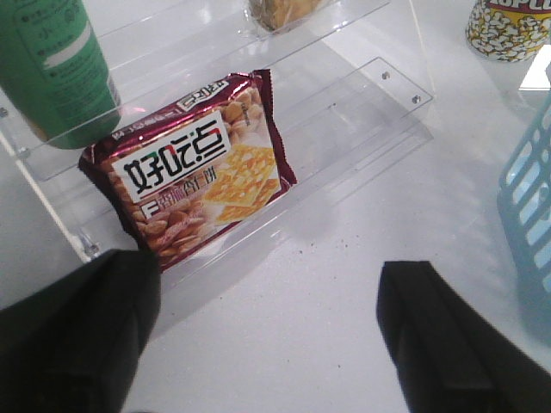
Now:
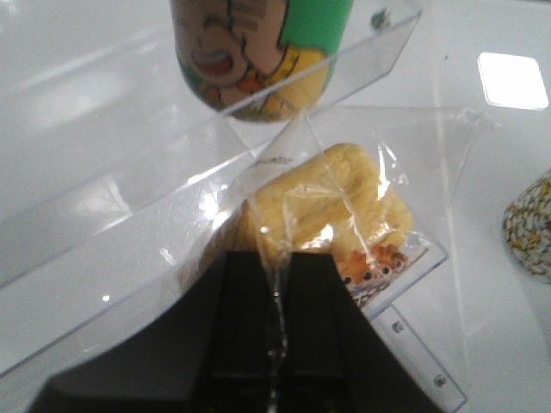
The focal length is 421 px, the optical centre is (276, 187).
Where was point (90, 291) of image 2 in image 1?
[176, 75]
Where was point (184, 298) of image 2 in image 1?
on the gripper
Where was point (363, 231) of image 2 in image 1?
out of view
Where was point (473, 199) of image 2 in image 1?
[443, 20]
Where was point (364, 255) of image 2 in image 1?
out of view
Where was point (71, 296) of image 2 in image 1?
[163, 78]
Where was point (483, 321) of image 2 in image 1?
[450, 84]
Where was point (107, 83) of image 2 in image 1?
out of view
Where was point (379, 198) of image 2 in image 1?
out of view
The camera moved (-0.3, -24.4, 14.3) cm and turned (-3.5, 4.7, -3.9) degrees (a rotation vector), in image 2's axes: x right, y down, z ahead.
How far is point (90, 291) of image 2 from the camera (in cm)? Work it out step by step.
Same point in image 1: (176, 75)
Lens distortion: small
Corrected for the turn = (176, 75) rotated by (3.5, -4.7, 3.9) degrees = (146, 36)
Parallax in y = 36 − 291 = -255 px
Pixels from centre = 36 − 187 = -151 px
Depth = (focal length × move down − pixels from centre × move ahead) ÷ parallax = (421 × (-24.4) − (-151) × 14.3) ÷ (-255) = (-10272.4 − (-2159.3)) ÷ (-255) = -8113.1 ÷ (-255) = 31.8 cm
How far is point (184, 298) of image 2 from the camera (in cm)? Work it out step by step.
Same point in image 1: it moves with the camera, so can't triangulate
Depth ≈ 9.0 cm
